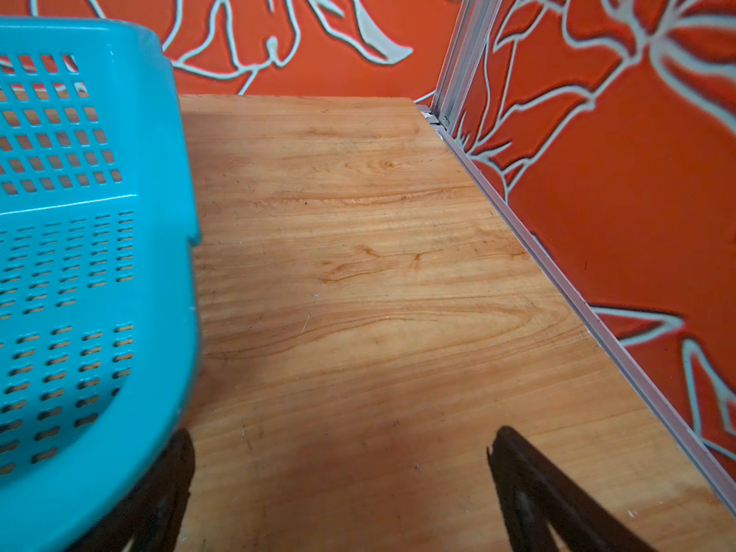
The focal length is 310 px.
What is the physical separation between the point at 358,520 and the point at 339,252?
155 mm

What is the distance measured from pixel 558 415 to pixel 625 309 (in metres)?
0.162

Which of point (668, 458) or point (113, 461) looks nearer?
point (113, 461)

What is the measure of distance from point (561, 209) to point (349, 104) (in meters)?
0.276

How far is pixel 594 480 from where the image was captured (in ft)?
0.574

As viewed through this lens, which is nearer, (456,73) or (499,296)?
(499,296)

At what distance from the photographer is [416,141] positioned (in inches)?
14.43

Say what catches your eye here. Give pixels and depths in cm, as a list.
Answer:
- empty teal basket (56, 238): 19.4 cm

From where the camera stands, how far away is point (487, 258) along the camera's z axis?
10.42 inches

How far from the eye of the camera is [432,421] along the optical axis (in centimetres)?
17.6

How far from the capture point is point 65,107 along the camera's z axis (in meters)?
0.178

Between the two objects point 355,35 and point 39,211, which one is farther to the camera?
point 355,35

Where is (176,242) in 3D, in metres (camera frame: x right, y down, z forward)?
(-0.057, -0.010, 0.088)

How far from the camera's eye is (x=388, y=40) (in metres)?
0.403

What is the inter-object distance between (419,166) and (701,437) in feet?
1.007

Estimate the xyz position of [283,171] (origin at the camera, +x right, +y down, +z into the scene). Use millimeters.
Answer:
(-82, -95, 289)

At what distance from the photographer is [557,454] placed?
0.179 meters

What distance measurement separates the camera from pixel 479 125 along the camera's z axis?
0.440 m
